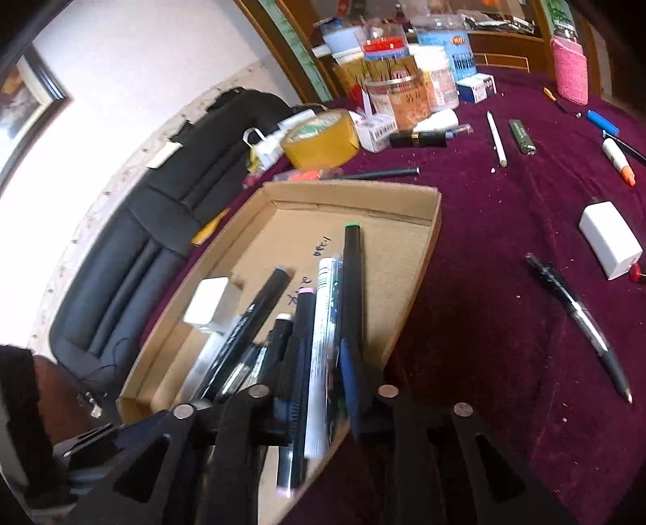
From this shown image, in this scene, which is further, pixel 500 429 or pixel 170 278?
pixel 170 278

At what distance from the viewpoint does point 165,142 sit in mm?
992

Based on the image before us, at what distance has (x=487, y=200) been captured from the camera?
0.178m

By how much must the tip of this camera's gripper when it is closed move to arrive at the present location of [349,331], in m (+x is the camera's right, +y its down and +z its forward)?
(0.018, -0.004, 0.021)

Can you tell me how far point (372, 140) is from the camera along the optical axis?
0.272 meters

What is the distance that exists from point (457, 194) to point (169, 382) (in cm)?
34.5

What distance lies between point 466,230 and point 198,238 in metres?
1.007

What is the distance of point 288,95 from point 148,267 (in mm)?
1478

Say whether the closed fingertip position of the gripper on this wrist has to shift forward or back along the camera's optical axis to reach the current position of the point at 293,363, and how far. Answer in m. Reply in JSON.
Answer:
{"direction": "back", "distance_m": 0.031}

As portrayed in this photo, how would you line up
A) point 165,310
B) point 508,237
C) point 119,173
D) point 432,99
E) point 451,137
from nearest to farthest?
point 508,237, point 165,310, point 451,137, point 432,99, point 119,173

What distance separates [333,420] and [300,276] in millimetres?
125

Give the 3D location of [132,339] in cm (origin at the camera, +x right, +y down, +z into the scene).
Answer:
(-81.4, 26.9, 82.7)

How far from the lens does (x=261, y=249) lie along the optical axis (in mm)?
265

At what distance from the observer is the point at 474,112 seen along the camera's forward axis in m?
0.257

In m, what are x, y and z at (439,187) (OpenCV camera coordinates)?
(0.117, -0.088, 0.210)

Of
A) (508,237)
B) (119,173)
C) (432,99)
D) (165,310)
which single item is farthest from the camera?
(119,173)

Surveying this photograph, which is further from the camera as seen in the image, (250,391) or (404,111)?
(404,111)

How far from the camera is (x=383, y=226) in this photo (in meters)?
0.208

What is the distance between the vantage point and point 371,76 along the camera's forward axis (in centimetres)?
23.8

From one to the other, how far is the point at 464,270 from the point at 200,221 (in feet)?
3.521

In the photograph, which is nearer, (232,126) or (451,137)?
(451,137)

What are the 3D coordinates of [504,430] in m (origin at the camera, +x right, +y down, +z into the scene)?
(0.106, 0.087, 0.091)

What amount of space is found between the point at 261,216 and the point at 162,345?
187mm

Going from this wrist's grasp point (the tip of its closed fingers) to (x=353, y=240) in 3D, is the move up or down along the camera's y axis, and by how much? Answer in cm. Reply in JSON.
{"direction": "up", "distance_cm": 6.6}

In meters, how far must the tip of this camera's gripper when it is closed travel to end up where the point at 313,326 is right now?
0.036

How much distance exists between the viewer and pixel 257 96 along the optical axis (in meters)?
1.095

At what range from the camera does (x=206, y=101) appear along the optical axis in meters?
1.074
